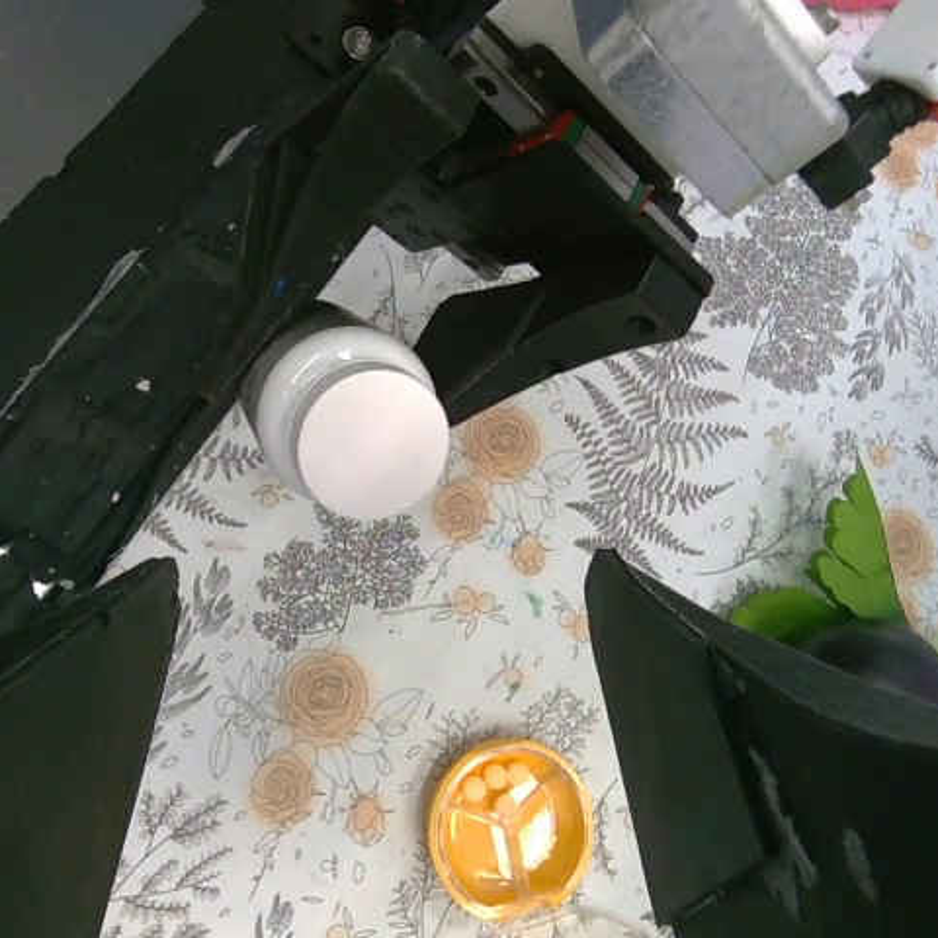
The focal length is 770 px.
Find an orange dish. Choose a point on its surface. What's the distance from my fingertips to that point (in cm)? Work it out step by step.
Where the fingertips would meet: at (382, 576), depth ≈ 14.9 cm
Orange dish: at (507, 831), depth ≈ 33.6 cm
Forward = object depth − fingertip depth = 33.6 − 14.9 = 18.7 cm
Right of the fingertips ≈ 5.3 cm
Down from the fingertips ≈ 13.6 cm
Straight-line distance = √(forward² + right² + down²) = √(18.7² + 5.3² + 13.6²) = 23.7 cm
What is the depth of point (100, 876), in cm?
11.0
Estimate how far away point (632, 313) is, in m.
0.193
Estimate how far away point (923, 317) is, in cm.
45.2
